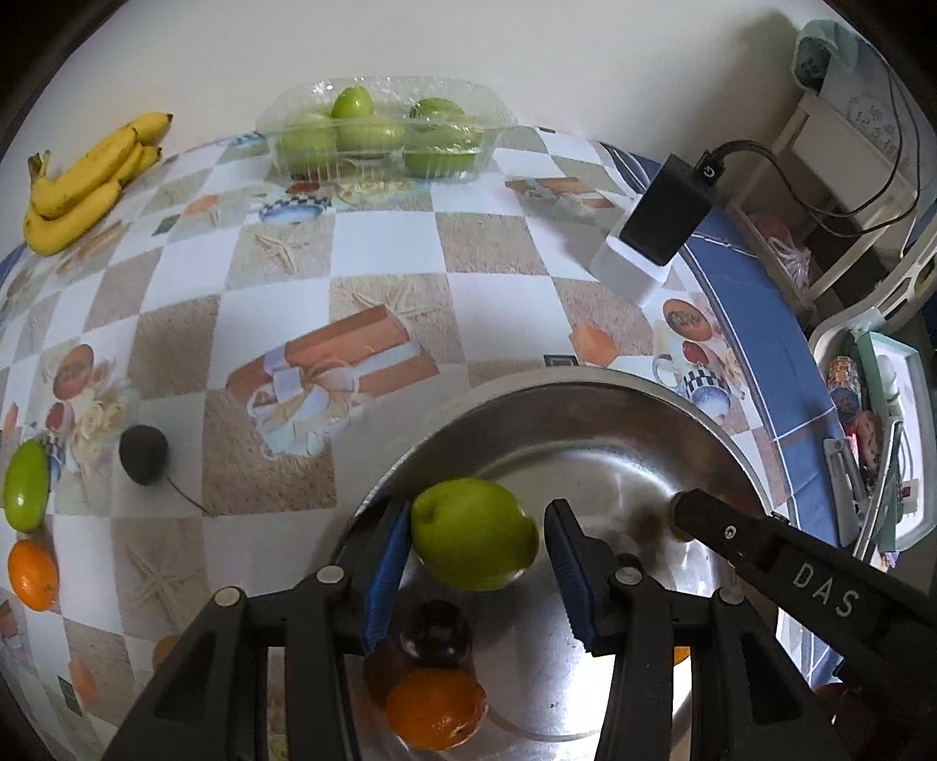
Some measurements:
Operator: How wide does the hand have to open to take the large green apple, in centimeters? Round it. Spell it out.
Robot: four centimetres
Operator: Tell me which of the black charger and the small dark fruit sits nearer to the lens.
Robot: the small dark fruit
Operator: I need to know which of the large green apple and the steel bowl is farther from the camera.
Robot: the steel bowl
